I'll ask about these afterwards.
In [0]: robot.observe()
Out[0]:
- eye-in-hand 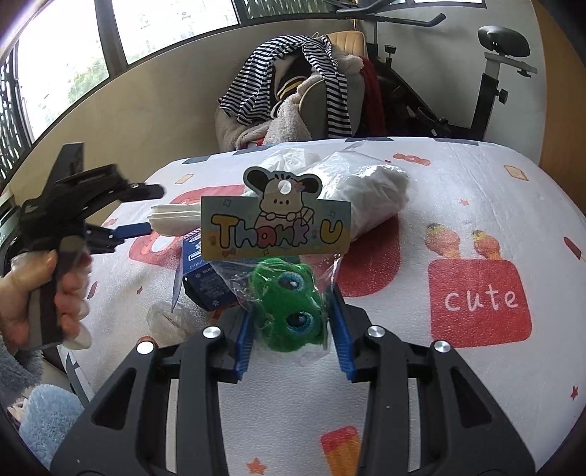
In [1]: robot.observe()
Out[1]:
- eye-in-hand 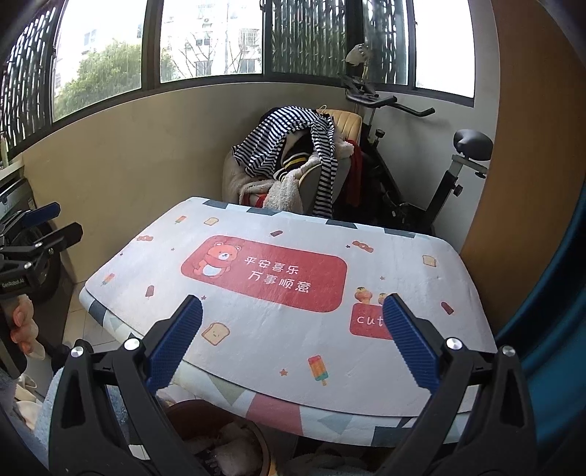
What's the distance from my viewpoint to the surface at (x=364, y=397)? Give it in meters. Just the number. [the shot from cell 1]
0.290
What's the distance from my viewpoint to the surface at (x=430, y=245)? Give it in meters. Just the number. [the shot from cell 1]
0.625
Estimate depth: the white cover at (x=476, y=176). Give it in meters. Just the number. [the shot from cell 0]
0.229
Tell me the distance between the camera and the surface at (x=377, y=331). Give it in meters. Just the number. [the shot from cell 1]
0.400
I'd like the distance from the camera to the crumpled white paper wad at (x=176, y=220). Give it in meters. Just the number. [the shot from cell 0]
0.234
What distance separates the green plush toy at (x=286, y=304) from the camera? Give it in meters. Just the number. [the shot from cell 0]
0.094
